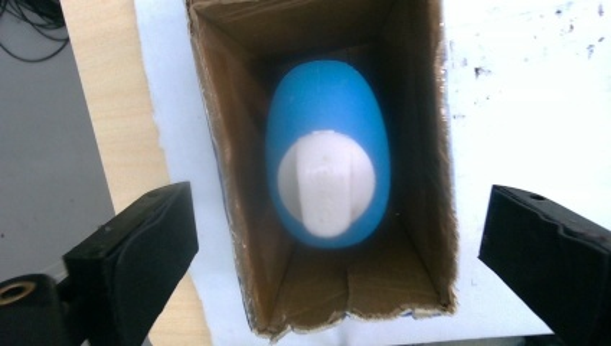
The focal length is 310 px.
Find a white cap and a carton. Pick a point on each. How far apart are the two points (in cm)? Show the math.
White cap: at (324, 169), depth ≈ 9.6 cm
Carton: at (385, 278), depth ≈ 16.7 cm
Gap in the image plane ≈ 6.8 cm
Depth gap = 16.7 - 9.6 = 7.1 cm
Straight-line distance = √(gap in the image plane² + depth gap²) = √(6.8² + 7.1²) = 9.8 cm
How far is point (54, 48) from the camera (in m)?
1.000
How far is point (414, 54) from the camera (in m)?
0.144
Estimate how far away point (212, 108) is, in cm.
13.6
